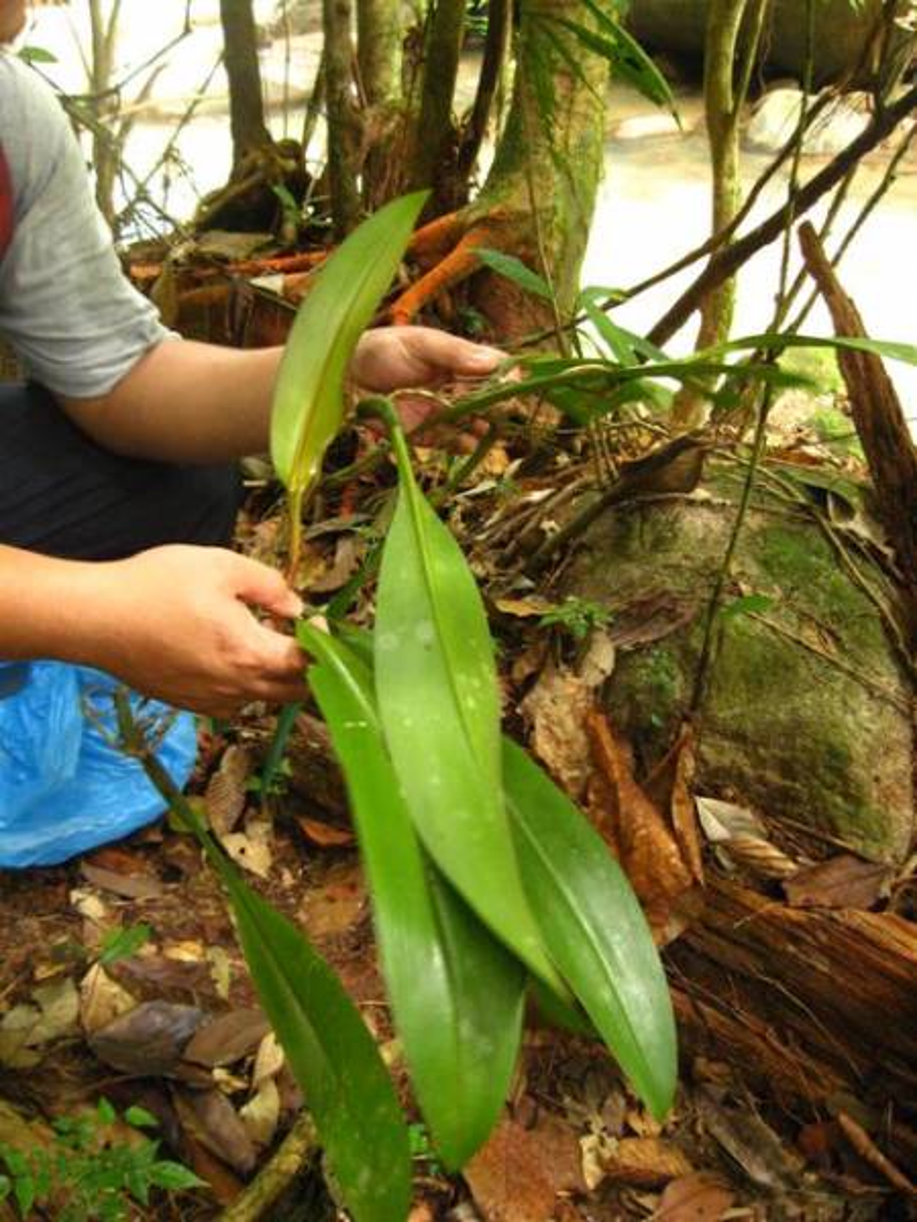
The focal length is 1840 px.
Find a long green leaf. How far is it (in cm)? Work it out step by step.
Position in the image: (449, 717)
Edges: (396, 428), (563, 994)
Apparent span = √((563 - 396)² + (994 - 428)²) = 590 px
True span ≈ 28.9 cm
Distance = focal length · true span / apparent span = 1840 · 28.9 / 590 = 90.1 cm
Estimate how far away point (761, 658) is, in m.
1.312
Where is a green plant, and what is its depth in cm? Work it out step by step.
Position in the image: (428, 823)
Edges: (339, 253), (477, 1141)
Apparent span = √((477 - 339)² + (1141 - 253)²) = 899 px
True span ≈ 44.6 cm
Distance = focal length · true span / apparent span = 1840 · 44.6 / 899 = 91.3 cm
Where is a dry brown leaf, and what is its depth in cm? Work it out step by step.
Position in the image: (638, 834)
Edges: (594, 711), (675, 933)
Apparent span = √((675 - 594)² + (933 - 711)²) = 236 px
True span ≈ 15.5 cm
Distance = focal length · true span / apparent span = 1840 · 15.5 / 236 = 120.8 cm
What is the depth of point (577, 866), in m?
0.969
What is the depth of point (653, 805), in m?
1.238
